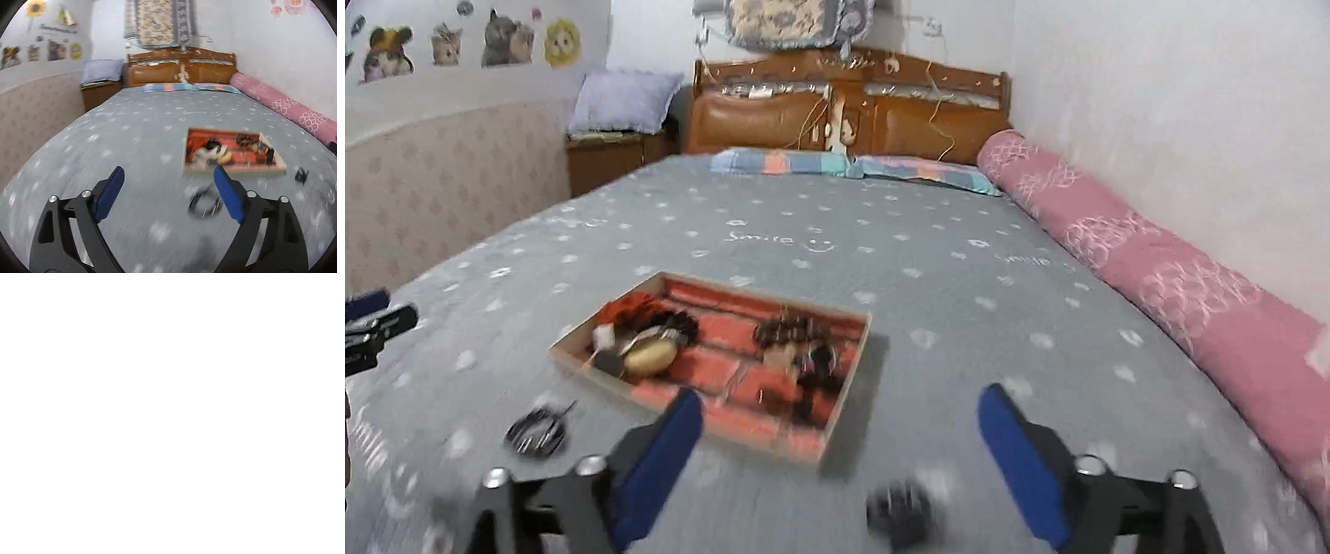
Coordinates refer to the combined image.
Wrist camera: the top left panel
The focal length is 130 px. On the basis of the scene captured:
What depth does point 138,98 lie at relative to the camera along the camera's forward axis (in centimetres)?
114.5

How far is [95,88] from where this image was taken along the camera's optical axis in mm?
1617

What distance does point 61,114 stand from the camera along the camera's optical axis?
121.0 cm

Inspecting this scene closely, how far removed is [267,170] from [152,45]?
81.22 inches

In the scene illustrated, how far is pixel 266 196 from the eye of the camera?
0.745 feet

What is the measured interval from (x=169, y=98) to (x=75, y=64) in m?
1.569

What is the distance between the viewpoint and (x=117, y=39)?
5.341 ft

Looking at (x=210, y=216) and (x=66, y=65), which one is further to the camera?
(x=66, y=65)

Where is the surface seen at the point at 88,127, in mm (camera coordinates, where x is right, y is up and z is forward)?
(-430, 35, 606)

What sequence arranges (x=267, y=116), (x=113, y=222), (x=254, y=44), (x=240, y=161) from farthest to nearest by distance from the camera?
(x=254, y=44), (x=267, y=116), (x=240, y=161), (x=113, y=222)

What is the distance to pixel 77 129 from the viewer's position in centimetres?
58.6

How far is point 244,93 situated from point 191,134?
140.9 cm

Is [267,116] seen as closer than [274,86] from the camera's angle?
Yes

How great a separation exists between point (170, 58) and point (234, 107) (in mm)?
1395

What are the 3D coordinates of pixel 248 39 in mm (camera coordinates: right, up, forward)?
(1159, 1363, 1224)

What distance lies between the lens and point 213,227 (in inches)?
7.49

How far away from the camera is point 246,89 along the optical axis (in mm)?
1350
